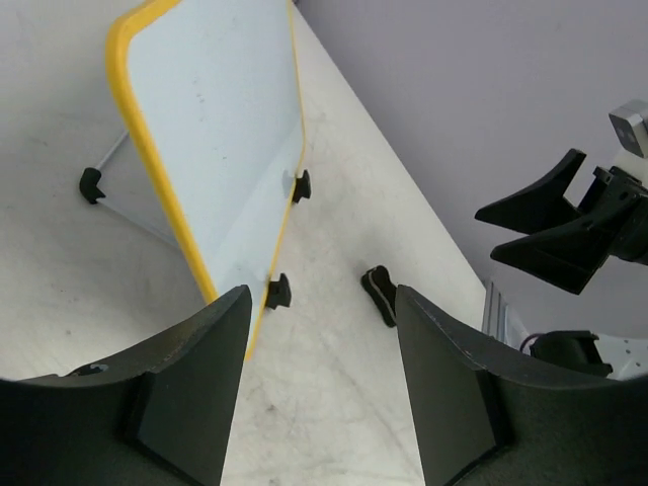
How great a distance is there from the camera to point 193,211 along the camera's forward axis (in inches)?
7.10

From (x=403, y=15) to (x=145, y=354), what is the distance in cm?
82.0

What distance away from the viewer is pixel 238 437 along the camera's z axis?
0.883 ft

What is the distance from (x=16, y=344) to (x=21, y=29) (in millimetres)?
234

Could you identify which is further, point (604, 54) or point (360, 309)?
point (604, 54)

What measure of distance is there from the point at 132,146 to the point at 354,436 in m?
0.308

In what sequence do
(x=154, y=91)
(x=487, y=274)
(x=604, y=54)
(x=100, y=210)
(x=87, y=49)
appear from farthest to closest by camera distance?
(x=487, y=274) > (x=604, y=54) > (x=87, y=49) > (x=100, y=210) > (x=154, y=91)

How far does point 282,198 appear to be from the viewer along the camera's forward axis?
365mm

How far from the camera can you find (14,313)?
0.207 meters

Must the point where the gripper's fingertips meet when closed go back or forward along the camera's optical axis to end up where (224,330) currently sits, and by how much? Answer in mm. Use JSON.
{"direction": "back", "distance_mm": 38}

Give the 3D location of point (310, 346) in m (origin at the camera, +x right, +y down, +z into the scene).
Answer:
(-0.015, 0.088, 0.360)

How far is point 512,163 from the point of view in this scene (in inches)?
30.22

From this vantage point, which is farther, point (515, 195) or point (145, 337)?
point (515, 195)

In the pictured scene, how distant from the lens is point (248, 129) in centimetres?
26.1

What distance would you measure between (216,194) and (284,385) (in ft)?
0.585

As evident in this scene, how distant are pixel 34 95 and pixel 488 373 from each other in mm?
332

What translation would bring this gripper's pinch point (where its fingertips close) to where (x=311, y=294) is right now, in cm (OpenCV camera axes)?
(-1.4, 2.7, 24.6)

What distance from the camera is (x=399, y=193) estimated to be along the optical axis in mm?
705

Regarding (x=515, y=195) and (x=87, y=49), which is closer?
(x=87, y=49)

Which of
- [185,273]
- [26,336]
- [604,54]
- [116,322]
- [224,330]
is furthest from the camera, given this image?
[604,54]

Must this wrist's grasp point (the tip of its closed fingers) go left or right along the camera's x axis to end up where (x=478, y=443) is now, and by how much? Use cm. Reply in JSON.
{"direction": "right", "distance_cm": 2.8}

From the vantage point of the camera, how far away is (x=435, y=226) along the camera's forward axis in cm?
77.5

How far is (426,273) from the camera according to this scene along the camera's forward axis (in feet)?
2.079

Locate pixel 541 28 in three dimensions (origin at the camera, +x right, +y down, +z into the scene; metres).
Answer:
(0.363, -0.374, 0.666)

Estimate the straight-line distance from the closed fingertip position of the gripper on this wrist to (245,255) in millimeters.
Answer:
120

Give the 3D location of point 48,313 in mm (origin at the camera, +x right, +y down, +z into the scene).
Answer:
(-155, 36, 219)

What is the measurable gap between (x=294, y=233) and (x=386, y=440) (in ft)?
0.735
